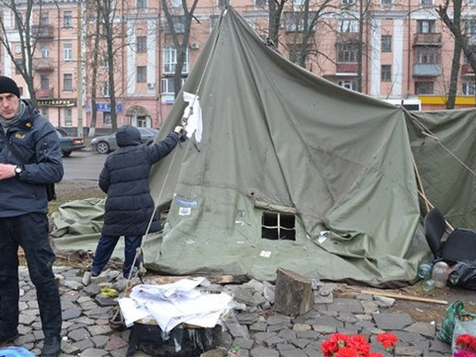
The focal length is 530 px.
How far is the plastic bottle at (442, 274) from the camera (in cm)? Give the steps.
Opposite edges: (441, 261), (441, 288)
Physical size ≈ 29.0 cm
Apparent size = 288 - 261 = 27 px
Depth = focal length * physical size / apparent size = 530 * 29.0 / 27 = 569.3 cm
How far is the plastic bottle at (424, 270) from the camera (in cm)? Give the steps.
Opposite edges: (425, 261), (425, 280)
Physical size ≈ 21.8 cm
Apparent size = 280 - 261 = 19 px
Depth = focal length * physical size / apparent size = 530 * 21.8 / 19 = 608.1 cm
